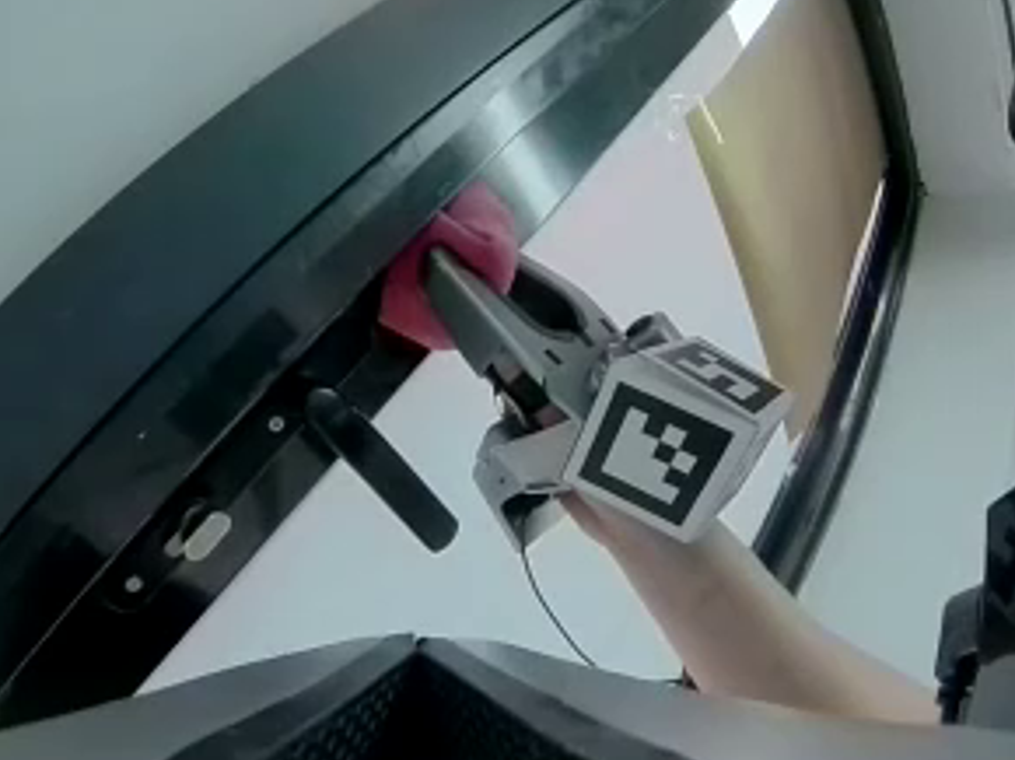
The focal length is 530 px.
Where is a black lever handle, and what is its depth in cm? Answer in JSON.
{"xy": [372, 464], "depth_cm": 27.3}
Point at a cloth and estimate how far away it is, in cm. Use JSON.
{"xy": [484, 222], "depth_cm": 30.7}
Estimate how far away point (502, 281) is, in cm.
30.7
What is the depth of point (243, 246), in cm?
23.4
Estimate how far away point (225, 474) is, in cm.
26.8
